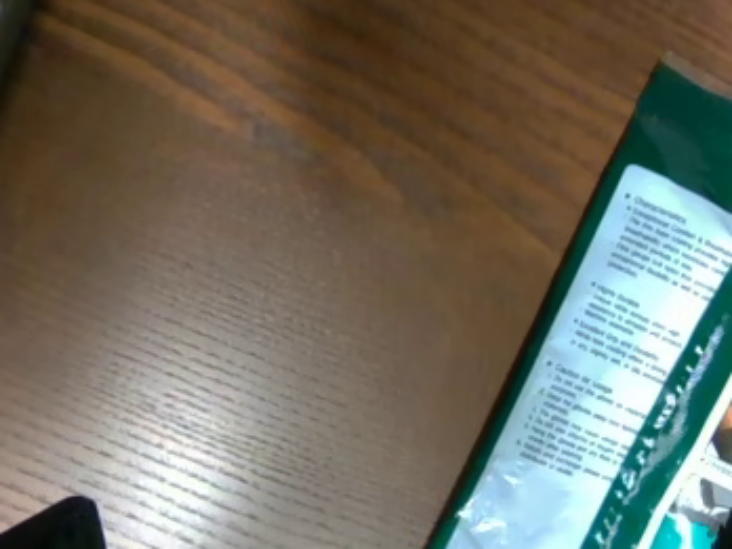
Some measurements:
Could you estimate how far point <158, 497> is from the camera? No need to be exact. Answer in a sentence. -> Point <158, 497> is at a depth of 10 in.
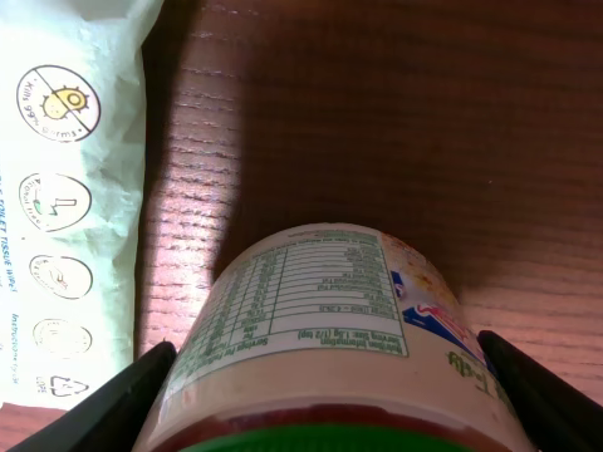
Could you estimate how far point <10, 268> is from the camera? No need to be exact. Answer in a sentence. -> Point <10, 268> is at a depth of 3 in.
